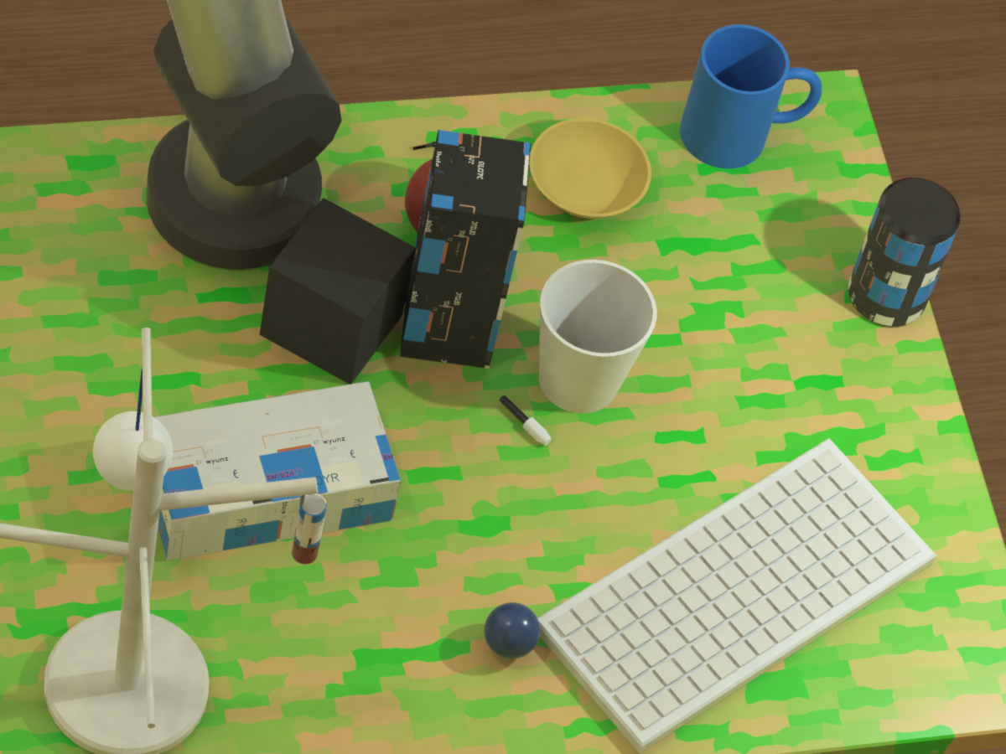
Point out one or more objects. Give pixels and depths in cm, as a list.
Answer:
- can (904, 251): 287.3 cm

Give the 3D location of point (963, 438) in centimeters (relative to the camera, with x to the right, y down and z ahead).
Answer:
(36.8, 4.9, 290.8)

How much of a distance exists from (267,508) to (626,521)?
290mm

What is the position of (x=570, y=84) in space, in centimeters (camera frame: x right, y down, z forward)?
(7.8, -33.9, 420.7)

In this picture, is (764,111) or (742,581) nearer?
(742,581)

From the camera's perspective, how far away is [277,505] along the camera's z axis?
8.926 feet

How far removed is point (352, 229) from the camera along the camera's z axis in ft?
9.262

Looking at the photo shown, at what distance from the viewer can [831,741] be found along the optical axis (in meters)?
2.735

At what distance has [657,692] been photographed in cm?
272.1

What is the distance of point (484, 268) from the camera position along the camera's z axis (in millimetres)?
2771

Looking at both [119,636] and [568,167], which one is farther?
[568,167]

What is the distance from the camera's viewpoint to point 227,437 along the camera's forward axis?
2742mm

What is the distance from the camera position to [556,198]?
297.6 cm

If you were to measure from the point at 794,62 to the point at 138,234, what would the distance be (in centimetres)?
152.6

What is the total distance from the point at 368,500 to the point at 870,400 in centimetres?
43.5

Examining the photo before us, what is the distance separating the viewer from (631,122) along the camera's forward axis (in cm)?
304.2

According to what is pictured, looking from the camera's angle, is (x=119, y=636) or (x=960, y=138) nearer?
(x=119, y=636)

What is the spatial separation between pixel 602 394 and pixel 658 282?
0.149m
